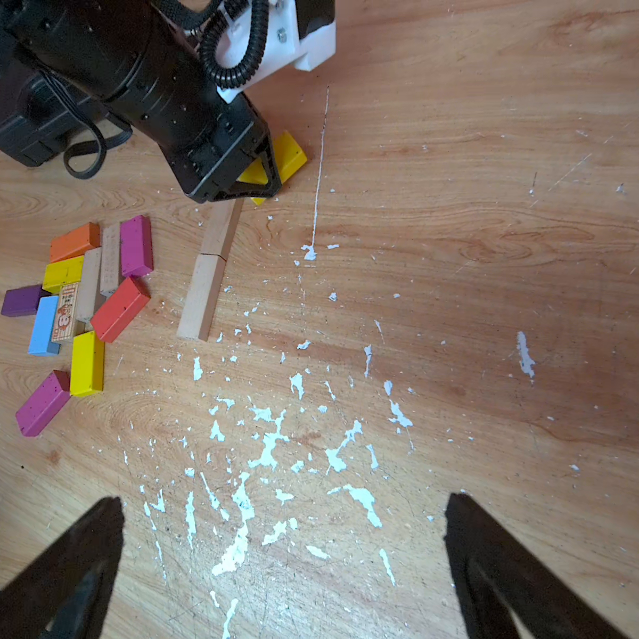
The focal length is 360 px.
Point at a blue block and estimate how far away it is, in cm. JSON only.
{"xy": [42, 347], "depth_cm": 38.9}
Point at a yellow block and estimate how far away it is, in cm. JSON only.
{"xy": [88, 347], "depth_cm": 36.4}
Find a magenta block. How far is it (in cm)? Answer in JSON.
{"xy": [49, 398], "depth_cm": 36.2}
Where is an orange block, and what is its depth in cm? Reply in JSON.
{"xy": [78, 240], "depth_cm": 41.6}
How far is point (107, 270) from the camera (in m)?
0.39
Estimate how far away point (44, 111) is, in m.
0.46
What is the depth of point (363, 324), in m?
0.28
